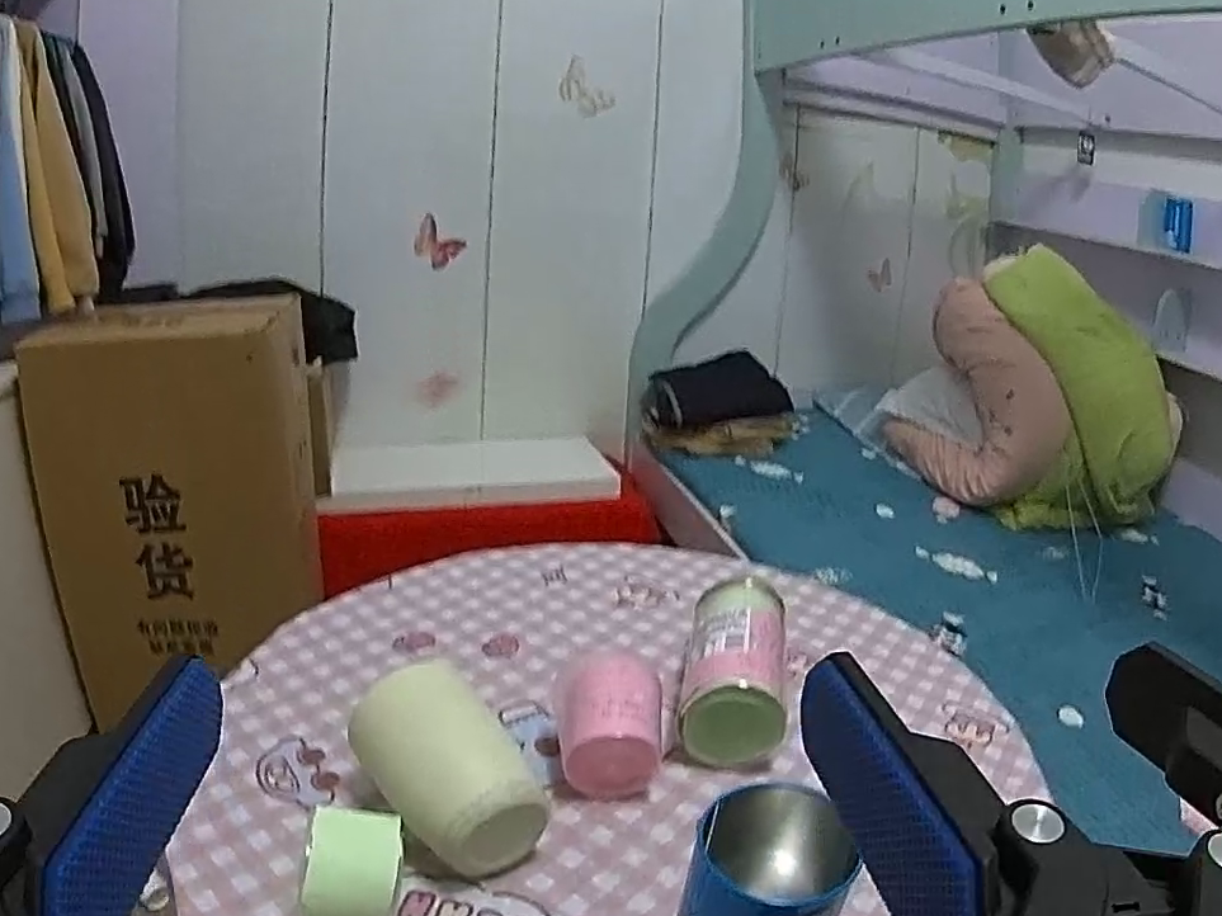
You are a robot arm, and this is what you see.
Prompt: If the blue cup located at (x=758, y=909) and the pale green cup located at (x=447, y=782) were swept leftward together in the camera's view, which of the pale green cup located at (x=447, y=782) or the blue cup located at (x=758, y=909) would be at the back, liable to be bumped from behind?
Response: the blue cup

Prompt: If the photo were rotated 90 degrees clockwise, would the pale green cup located at (x=447, y=782) appear above or below the blue cup located at (x=758, y=909)?
Response: above

